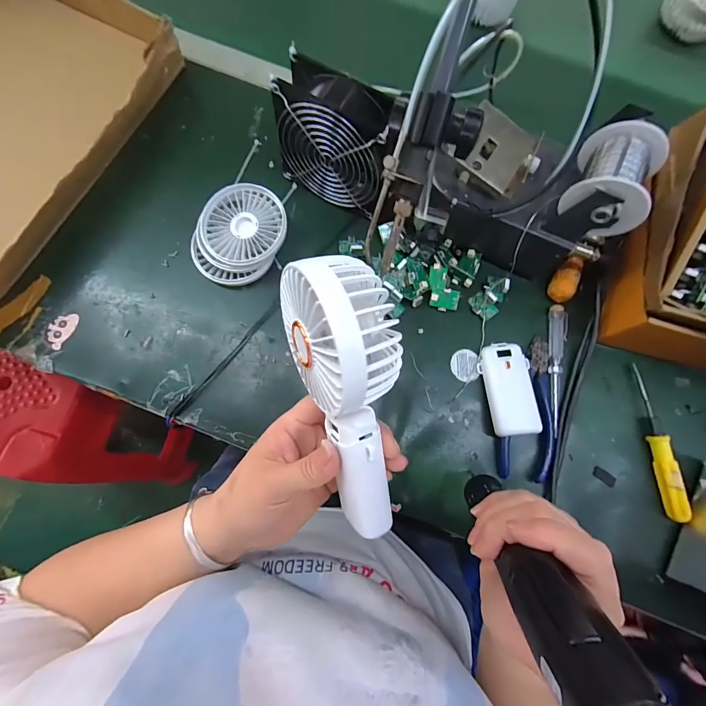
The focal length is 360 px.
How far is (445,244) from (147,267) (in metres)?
0.331

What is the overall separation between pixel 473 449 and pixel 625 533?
17.0 cm

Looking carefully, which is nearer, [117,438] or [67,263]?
[67,263]

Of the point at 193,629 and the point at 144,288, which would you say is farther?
the point at 144,288

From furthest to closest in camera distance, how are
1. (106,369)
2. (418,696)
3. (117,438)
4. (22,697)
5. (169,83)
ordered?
(117,438), (169,83), (106,369), (418,696), (22,697)

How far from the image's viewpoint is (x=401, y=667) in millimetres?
231

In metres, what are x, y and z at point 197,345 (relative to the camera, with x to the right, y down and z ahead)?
(-0.164, -0.008, 0.375)

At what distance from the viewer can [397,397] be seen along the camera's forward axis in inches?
14.78

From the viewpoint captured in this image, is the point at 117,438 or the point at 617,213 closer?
the point at 617,213

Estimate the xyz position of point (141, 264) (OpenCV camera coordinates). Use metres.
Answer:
(-0.234, -0.097, 0.394)

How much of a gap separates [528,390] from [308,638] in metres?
0.288

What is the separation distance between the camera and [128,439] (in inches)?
41.07

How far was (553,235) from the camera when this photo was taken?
1.104ft

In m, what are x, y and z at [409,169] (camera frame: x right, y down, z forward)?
(0.040, -0.130, 0.253)

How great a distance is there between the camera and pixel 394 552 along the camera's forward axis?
392 millimetres

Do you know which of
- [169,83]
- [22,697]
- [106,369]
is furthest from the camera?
[169,83]

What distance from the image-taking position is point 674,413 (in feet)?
1.262

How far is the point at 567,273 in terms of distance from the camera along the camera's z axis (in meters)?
0.384

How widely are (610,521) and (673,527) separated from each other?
5.9 cm

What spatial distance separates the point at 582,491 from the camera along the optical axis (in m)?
0.360

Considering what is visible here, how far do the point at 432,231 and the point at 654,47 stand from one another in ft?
1.754

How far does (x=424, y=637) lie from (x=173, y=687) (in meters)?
0.170

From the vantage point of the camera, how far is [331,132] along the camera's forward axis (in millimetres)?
335
